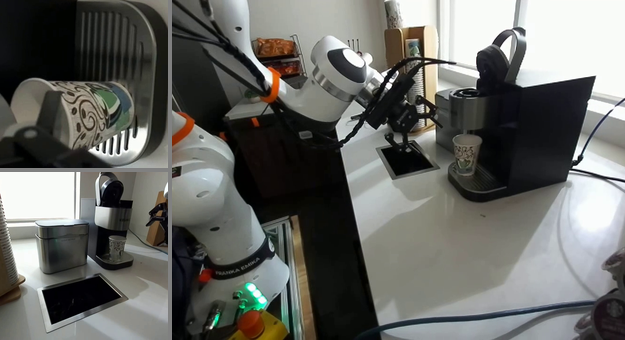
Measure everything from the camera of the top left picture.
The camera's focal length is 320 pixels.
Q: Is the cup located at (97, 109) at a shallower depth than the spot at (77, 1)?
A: yes
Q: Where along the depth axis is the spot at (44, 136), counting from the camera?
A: 12 cm
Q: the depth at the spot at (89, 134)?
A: 29 cm
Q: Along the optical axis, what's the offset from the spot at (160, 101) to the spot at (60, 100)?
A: -20 cm
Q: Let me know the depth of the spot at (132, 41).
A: 35 cm
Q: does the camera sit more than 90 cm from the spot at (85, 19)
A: no
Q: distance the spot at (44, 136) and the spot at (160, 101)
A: 27 cm
